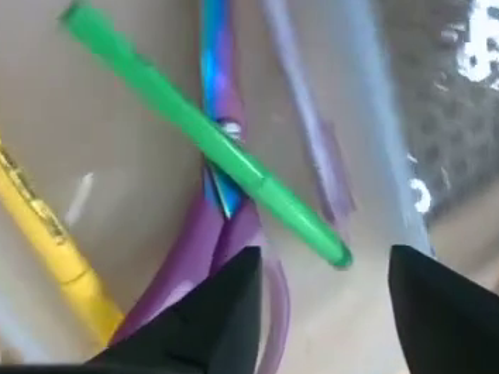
which object is closer to the fingertips, the green marker at (196, 131) or the box at (45, 113)? just the name please.
Answer: green marker
Is the end effector's horizontal position to the right of the yellow marker at (4, 182)? Answer yes or no.
Answer: Yes.
Ignoring horizontal offset, is the yellow marker at (4, 182) down or up from the box at (45, 113) in the frame?
Answer: down
